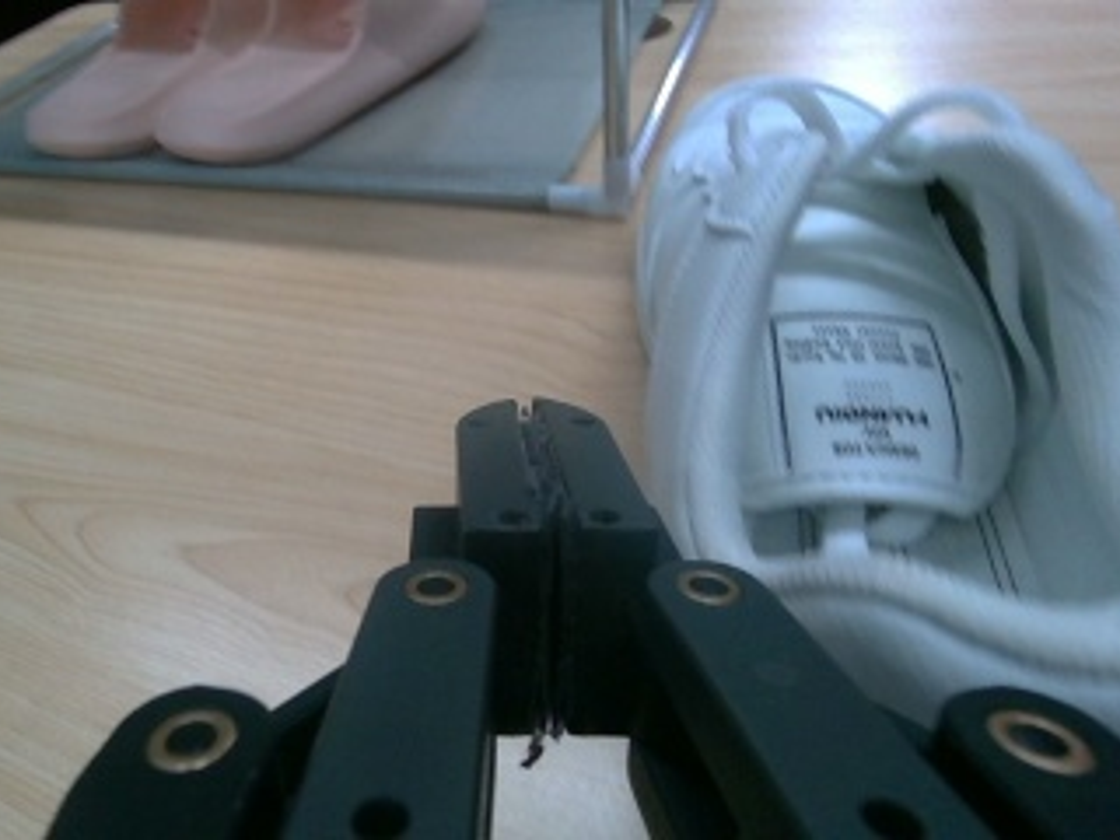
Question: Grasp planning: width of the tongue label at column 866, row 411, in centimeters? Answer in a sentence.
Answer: To grasp the tongue label at column 866, row 411, the gripper must open about 3.4 centimeters.

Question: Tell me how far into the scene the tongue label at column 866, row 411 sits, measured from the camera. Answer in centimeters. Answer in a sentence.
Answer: From where the picture was taken, the tongue label at column 866, row 411 is about 15.8 centimeters away.

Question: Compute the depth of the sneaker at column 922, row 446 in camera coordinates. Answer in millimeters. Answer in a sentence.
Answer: In camera coordinates, the sneaker at column 922, row 446 has a depth of 154 millimeters.

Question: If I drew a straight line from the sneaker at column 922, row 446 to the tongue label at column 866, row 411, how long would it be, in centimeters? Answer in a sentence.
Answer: The sneaker at column 922, row 446 and the tongue label at column 866, row 411 are 1.2 centimeters apart.

